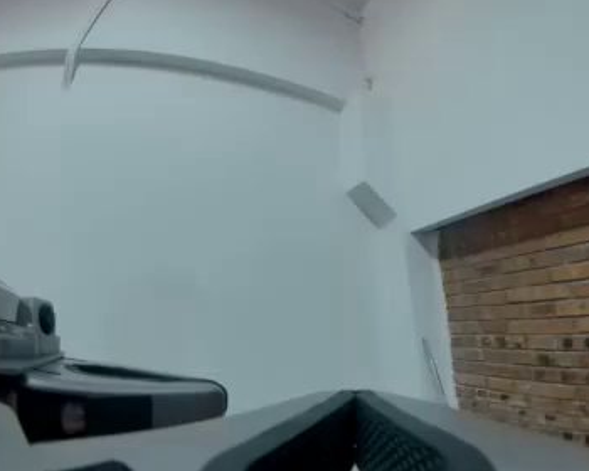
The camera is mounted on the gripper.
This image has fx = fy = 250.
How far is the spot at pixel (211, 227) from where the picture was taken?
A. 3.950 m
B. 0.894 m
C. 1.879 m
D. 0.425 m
B.

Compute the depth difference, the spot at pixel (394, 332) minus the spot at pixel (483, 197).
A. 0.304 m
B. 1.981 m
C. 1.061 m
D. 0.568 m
A.

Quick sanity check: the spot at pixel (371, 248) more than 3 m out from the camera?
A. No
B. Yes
A.

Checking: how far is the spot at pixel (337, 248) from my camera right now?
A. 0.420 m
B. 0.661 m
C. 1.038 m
C.

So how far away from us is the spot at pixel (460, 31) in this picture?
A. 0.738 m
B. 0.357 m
A.

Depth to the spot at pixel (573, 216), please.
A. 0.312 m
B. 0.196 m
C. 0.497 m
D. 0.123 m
C.

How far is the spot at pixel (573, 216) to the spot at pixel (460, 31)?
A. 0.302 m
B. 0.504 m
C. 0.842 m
C.

